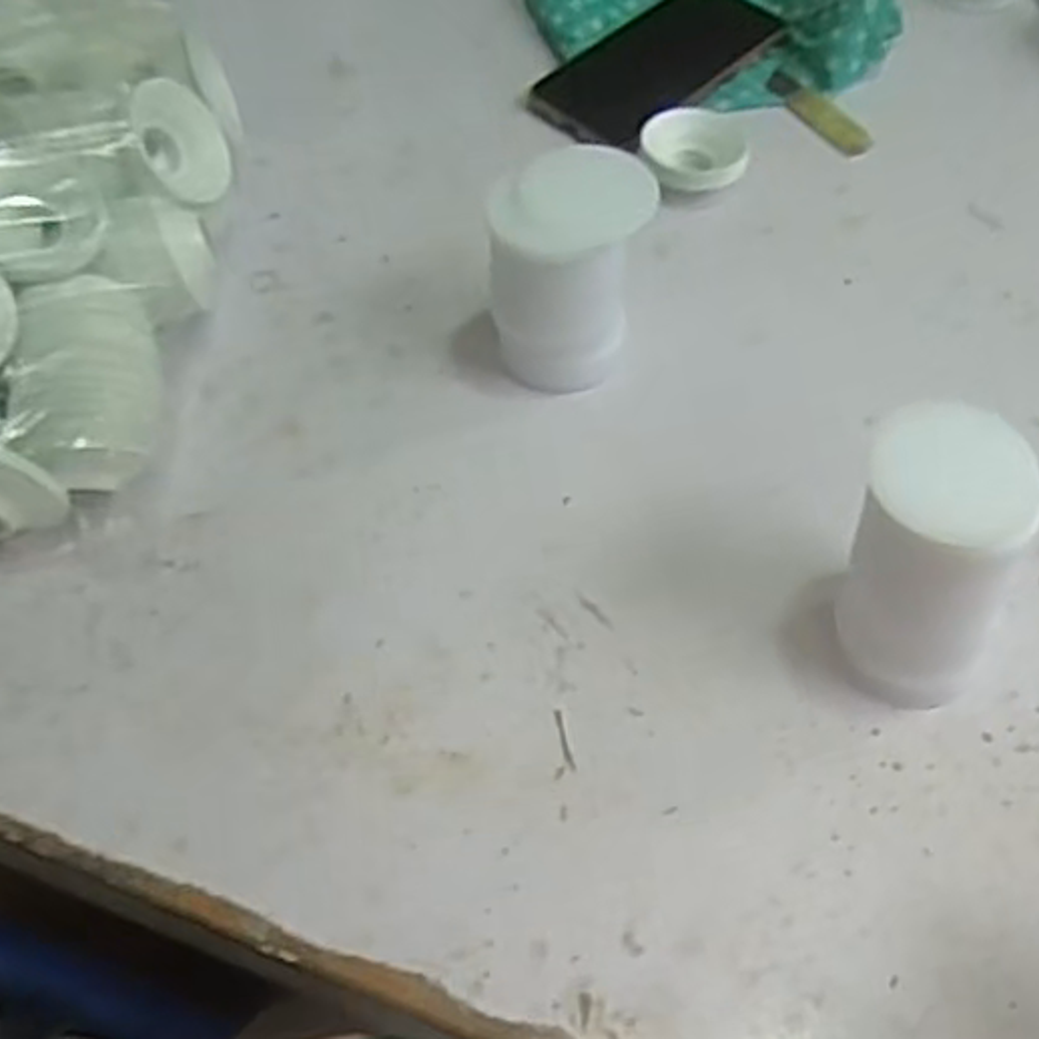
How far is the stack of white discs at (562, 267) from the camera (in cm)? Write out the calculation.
Opposite edges: (591, 145), (529, 388)
True size ≈ 11.4 cm
Size in the image = √((591 − 529)² + (388 − 145)²) = 251 px
Focal length ≈ 1170 px
Depth = focal length × true size / size in the image = 1170 × 11.4 / 251 = 53.1 cm
